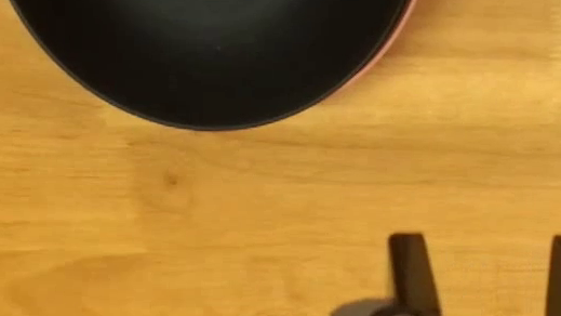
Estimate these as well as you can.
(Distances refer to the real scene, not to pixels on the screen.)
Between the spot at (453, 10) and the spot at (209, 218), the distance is 0.180 meters.
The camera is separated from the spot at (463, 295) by 0.439 meters.
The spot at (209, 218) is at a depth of 0.461 meters.
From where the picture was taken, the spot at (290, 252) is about 0.456 meters away.
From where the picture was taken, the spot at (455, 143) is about 0.415 meters away.
